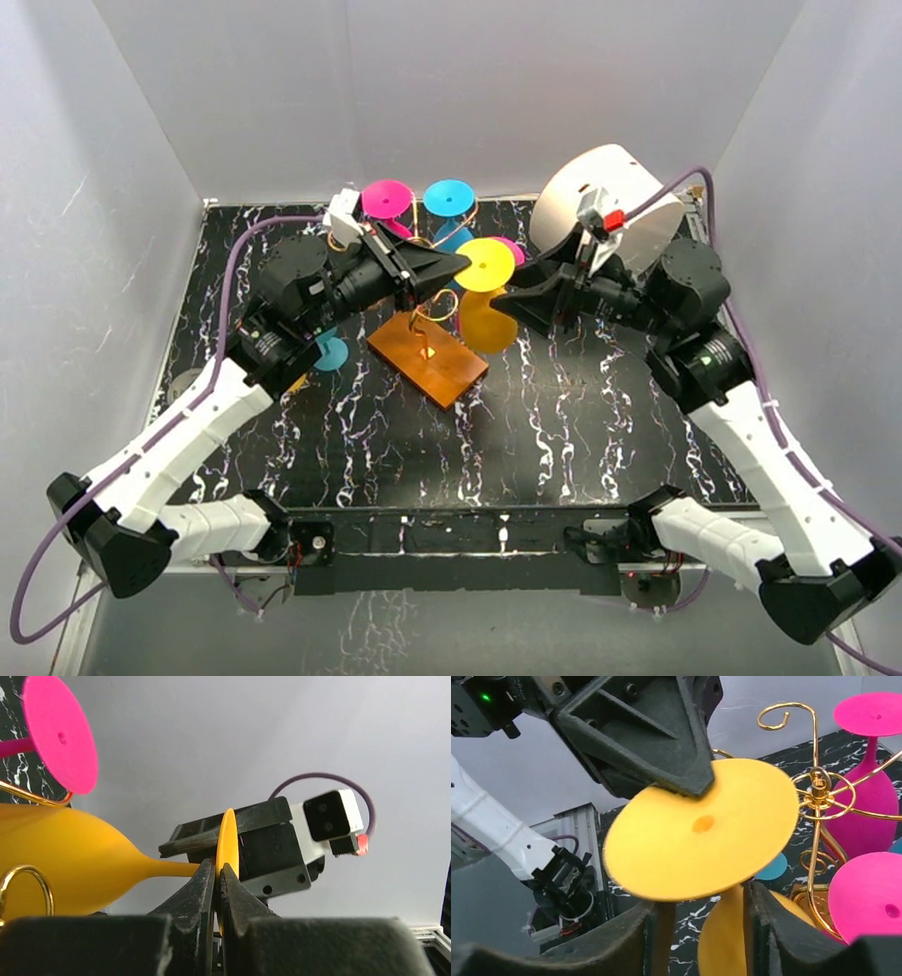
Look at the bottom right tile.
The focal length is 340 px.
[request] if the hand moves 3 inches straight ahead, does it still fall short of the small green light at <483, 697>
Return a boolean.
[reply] True
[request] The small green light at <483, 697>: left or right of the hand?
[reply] Left
